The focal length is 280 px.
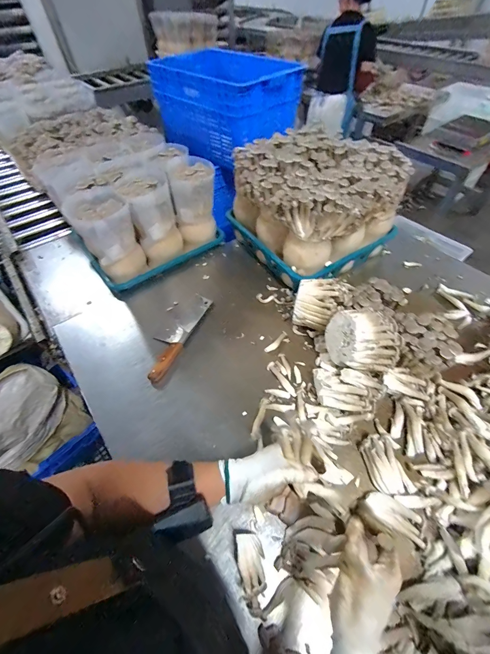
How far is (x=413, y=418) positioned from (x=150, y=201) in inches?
33.39

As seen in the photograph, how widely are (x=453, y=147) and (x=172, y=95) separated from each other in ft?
6.78

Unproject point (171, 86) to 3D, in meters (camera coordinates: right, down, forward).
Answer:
(-0.314, -1.022, 1.182)

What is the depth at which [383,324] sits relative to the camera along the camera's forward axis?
59.5 centimetres

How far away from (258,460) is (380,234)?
0.81 m

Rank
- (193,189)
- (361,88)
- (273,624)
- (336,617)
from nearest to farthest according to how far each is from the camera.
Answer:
1. (336,617)
2. (273,624)
3. (193,189)
4. (361,88)

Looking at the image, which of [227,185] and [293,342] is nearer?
[293,342]

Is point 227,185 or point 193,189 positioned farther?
point 227,185

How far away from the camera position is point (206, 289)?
2.889 feet

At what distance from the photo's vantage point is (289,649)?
0.44 metres

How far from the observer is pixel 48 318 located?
0.88m

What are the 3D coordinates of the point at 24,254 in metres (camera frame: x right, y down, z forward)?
(-0.859, -0.282, 1.081)

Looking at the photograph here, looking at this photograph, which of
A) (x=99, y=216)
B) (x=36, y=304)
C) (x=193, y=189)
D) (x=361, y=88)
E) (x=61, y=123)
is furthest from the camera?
(x=361, y=88)

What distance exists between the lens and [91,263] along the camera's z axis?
1.03m

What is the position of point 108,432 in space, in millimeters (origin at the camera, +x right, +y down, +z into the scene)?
(-295, 228, 602)

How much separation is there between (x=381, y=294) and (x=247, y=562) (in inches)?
24.90

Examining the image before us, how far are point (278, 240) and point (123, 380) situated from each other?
57.8 cm

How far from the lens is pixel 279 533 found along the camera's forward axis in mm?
510

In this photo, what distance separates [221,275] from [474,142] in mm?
2288

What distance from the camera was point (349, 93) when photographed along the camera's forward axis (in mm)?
2109

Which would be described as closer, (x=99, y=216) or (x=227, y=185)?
(x=99, y=216)

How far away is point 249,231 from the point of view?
3.331 feet

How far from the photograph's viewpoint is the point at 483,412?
62.6 centimetres
